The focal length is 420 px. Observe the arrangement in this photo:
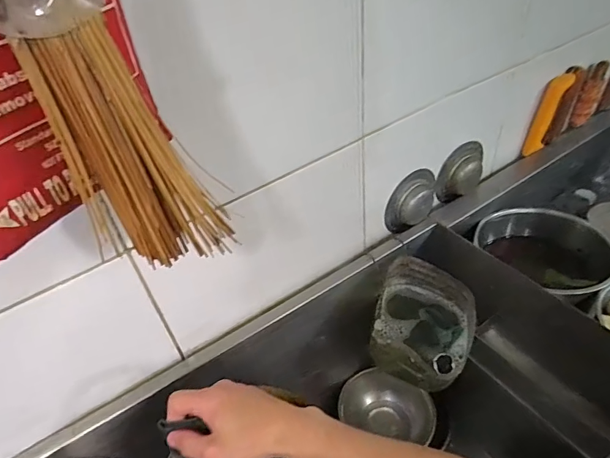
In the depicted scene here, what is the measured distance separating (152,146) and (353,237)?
0.399m

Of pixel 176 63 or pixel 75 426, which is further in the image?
pixel 75 426

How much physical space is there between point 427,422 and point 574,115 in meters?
0.619

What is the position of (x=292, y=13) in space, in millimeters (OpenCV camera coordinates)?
(-13, -226, 441)

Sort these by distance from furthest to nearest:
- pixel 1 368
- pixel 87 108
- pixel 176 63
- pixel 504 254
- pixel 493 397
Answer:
1. pixel 504 254
2. pixel 493 397
3. pixel 1 368
4. pixel 176 63
5. pixel 87 108

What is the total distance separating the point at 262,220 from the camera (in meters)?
0.498

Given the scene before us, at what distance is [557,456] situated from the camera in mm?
554

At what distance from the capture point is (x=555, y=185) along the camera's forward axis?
856 millimetres

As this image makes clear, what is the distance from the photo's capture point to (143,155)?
248 millimetres

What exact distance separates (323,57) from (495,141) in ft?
1.318

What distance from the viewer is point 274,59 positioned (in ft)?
1.535

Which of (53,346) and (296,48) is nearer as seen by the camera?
(53,346)

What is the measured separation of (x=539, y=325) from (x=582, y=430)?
0.441 feet

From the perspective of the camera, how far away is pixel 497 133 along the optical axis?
70.8 cm

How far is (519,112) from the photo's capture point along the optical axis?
0.700 metres

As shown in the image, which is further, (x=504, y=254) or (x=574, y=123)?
(x=574, y=123)

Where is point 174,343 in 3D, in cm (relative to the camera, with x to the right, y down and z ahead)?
(-15.7, 13.7, 50.5)

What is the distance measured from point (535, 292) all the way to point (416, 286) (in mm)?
165

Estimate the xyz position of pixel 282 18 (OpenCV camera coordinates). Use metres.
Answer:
(-0.024, -0.223, 0.446)

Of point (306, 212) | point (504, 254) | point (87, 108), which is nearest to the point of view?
point (87, 108)

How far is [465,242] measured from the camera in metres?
0.625

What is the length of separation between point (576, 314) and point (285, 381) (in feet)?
1.343

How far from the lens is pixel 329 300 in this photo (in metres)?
0.631
